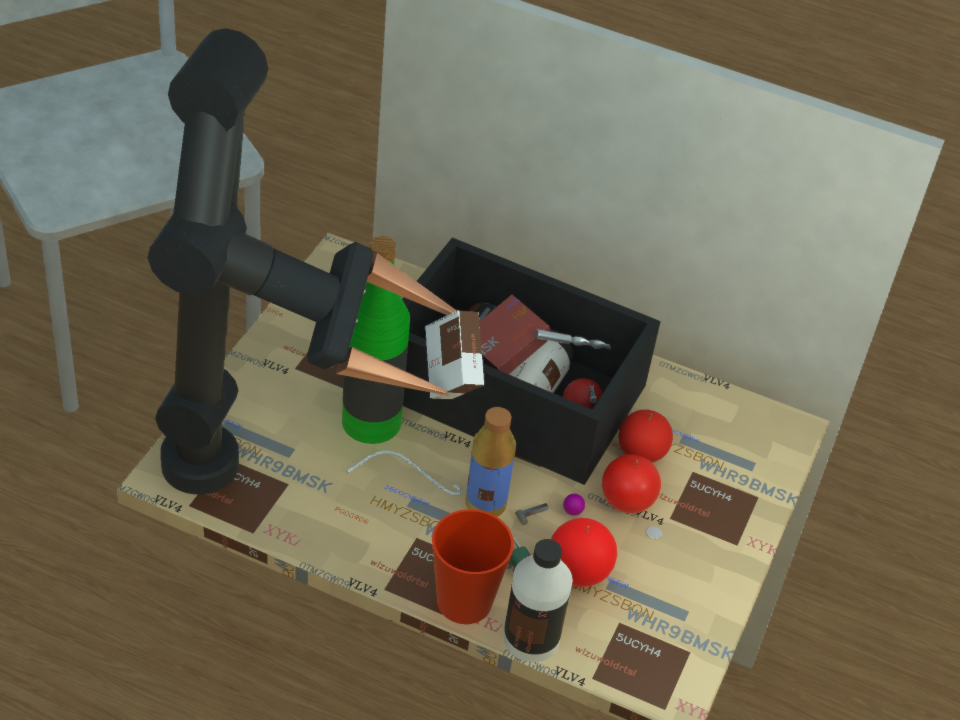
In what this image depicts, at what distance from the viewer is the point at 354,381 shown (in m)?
2.01

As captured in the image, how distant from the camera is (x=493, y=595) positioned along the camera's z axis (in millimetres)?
1874

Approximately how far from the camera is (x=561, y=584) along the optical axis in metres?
1.79

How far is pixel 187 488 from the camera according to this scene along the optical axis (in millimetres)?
1986

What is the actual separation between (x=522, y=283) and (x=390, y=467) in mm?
306

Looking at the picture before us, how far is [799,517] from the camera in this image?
2576 mm

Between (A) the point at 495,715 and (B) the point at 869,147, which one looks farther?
(A) the point at 495,715

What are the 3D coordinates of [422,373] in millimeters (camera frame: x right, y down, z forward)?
(-72, 17, 2071)

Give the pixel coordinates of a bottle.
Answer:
[385,342]

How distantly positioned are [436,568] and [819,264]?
29.17 inches

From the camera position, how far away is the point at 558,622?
6.012ft

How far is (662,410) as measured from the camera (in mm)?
2165

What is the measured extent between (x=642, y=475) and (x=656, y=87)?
529 millimetres

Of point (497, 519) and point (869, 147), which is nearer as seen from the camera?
point (497, 519)

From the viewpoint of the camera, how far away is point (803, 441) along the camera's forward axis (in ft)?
7.05

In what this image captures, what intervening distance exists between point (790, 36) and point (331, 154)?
129.2 cm

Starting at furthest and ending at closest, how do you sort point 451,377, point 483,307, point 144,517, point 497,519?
1. point 144,517
2. point 483,307
3. point 497,519
4. point 451,377

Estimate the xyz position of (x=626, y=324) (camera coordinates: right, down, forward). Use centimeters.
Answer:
(18.8, -4.6, 212.2)
